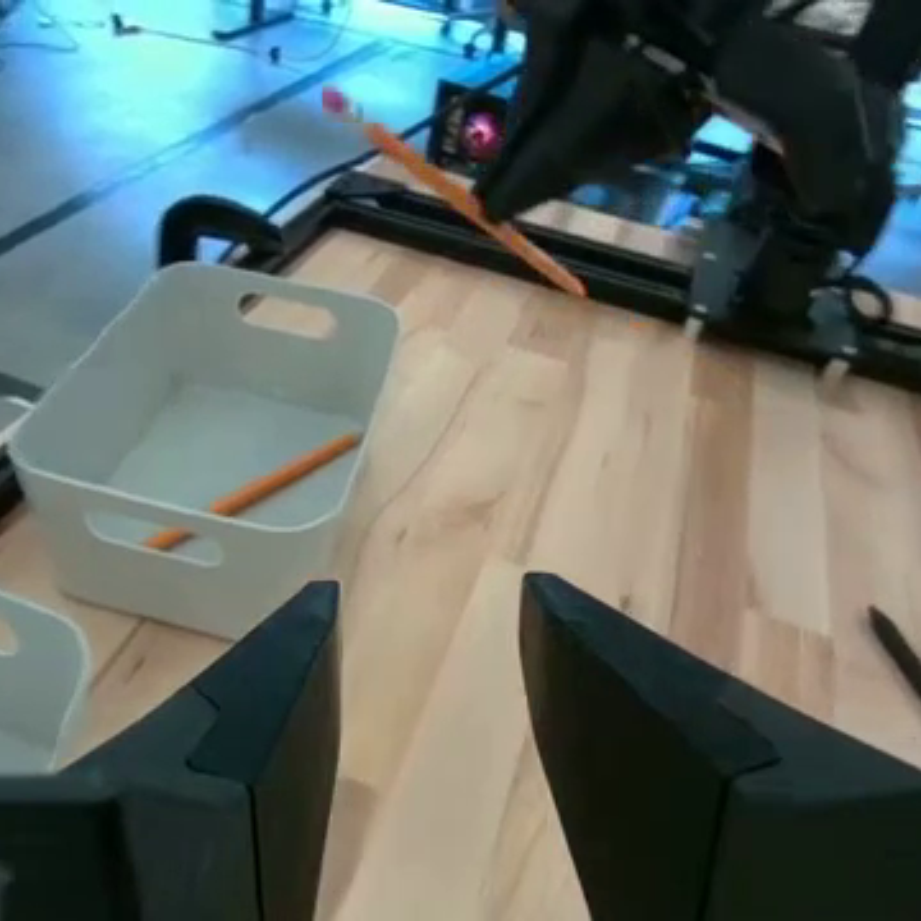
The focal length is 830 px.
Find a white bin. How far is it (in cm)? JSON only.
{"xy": [203, 395], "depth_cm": 50.5}
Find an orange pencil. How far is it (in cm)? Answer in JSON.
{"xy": [310, 464], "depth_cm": 45.9}
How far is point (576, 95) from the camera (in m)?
0.307
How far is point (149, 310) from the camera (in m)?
0.452
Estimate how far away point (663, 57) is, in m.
0.296
